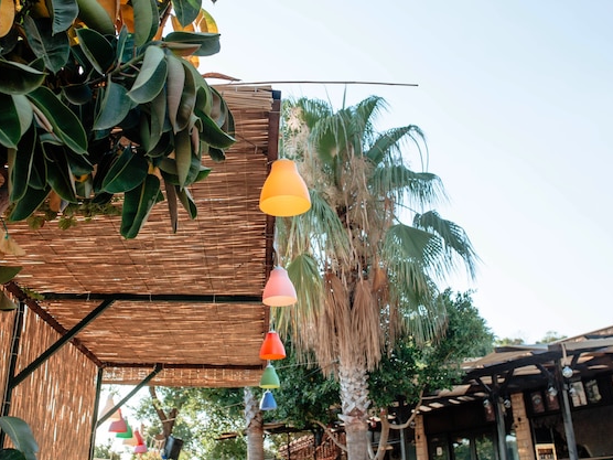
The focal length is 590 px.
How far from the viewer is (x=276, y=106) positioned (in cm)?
206

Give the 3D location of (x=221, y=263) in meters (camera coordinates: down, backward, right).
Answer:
(0.18, -3.13, -0.46)

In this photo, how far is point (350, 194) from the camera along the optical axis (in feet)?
24.4

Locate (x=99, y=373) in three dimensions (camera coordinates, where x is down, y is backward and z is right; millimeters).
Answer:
(1408, -5743, -2031)

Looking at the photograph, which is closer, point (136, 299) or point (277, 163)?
point (277, 163)

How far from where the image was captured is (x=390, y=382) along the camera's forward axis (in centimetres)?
914

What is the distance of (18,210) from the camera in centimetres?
99

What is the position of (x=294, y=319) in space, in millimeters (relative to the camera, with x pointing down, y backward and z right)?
(1090, -7163, -141)

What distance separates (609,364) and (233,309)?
675cm

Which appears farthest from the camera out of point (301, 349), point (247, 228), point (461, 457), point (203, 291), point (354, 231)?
point (461, 457)

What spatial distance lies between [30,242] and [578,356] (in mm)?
7550

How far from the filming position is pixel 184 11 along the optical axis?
1.18 metres

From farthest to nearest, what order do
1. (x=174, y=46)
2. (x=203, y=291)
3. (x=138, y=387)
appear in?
(x=138, y=387)
(x=203, y=291)
(x=174, y=46)

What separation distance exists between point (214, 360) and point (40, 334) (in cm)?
172

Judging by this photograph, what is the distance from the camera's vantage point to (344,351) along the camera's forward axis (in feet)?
24.7

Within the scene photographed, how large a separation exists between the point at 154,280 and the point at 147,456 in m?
8.95

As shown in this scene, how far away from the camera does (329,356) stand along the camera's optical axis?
24.7ft

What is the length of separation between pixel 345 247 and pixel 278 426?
6973 mm

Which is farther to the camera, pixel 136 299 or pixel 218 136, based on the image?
pixel 136 299

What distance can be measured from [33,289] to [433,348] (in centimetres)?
703

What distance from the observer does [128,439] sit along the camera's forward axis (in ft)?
35.6

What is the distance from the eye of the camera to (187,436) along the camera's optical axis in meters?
15.4
